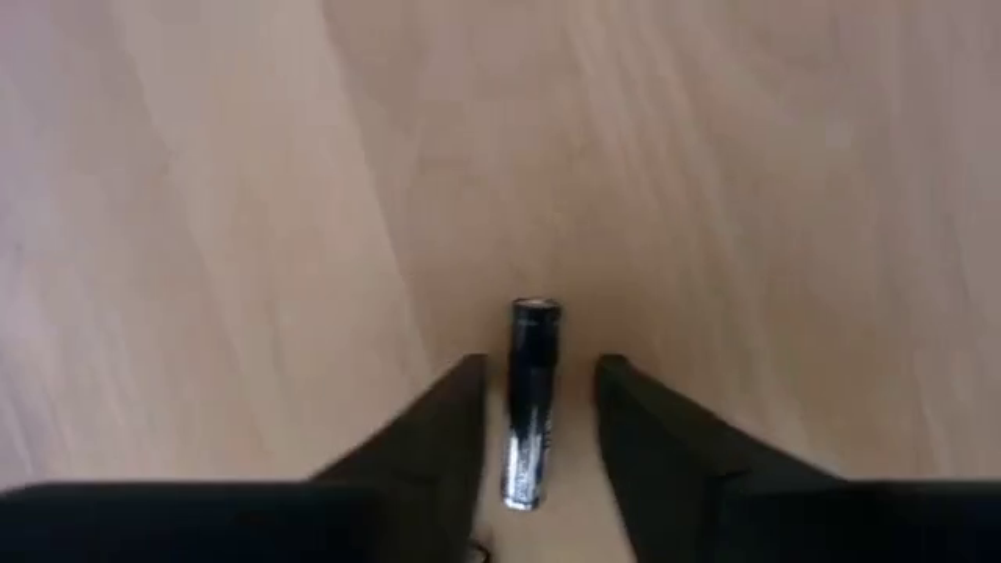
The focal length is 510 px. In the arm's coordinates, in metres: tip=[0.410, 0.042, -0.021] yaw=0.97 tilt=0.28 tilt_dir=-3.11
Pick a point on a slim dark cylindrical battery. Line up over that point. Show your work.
Slim dark cylindrical battery: at (529, 402)
Going straight down, the gripper lands at: (551, 374)
Error right in the image ≈ -0.002 m
Error up in the image ≈ 0.001 m
Image right, in the arm's axes = (cos(yaw), sin(yaw)) = (cos(0.97), sin(0.97)) = (0.565, 0.825)
Image up, in the arm's axes = (-sin(yaw), cos(yaw)) = (-0.825, 0.565)
Move = error right × image right + error up × image up = -0.002 × (0.565, 0.825) + 0.001 × (-0.825, 0.565) = (-0.002, -0.001) m
Target = tip + move = (0.410, 0.042) + (-0.002, -0.001) = (0.408, 0.041) m
Distance to move = √((-0.002)² + (-0.001)²) = 0.002 m
Lined up before moving (within 0.02 m)? 0.002 < 0.02, so yes
